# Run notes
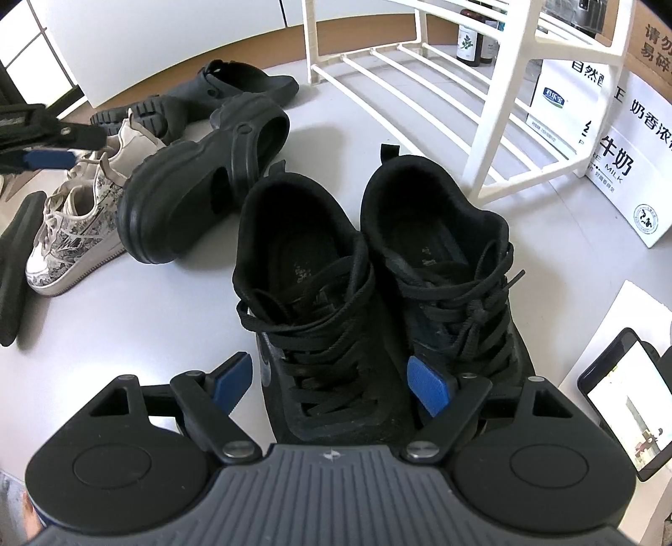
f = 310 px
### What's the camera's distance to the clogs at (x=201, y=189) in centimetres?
approx. 26.9 cm

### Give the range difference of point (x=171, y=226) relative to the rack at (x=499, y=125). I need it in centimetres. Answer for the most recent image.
approx. 7.2 cm

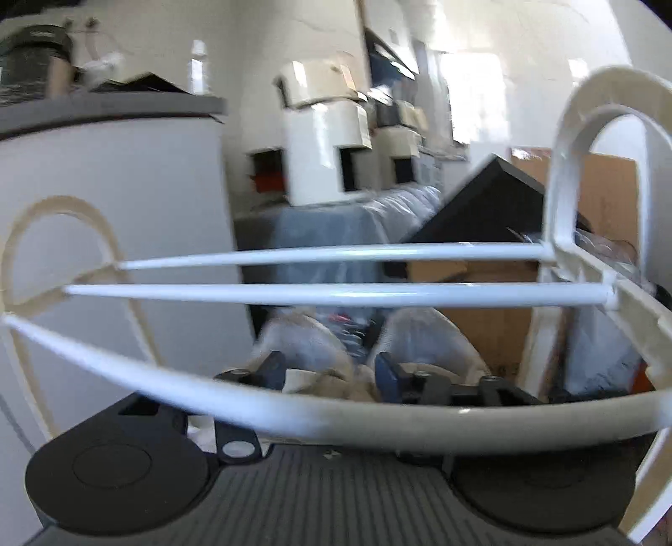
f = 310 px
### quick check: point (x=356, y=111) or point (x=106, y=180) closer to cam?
point (x=106, y=180)

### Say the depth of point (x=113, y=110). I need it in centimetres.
approx. 27.5 cm

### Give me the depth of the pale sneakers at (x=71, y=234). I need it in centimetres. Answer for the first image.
approx. 28.0 cm

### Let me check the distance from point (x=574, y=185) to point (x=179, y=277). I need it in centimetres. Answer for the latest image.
approx. 44.9 cm

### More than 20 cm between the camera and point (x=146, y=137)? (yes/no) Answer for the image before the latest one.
yes

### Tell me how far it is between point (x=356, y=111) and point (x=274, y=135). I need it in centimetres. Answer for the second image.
approx. 49.7 cm

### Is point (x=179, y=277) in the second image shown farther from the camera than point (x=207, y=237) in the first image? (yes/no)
yes

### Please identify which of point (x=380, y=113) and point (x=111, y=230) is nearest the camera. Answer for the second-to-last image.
point (x=111, y=230)

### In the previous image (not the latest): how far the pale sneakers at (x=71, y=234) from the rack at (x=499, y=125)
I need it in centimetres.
approx. 46.3 cm

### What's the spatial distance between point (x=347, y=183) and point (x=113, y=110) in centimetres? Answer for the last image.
approx. 47.0 cm

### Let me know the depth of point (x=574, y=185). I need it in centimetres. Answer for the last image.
approx. 12.6 cm

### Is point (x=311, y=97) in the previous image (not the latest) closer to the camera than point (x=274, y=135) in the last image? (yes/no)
yes

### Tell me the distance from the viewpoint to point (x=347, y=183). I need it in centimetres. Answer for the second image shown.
approx. 63.0 cm

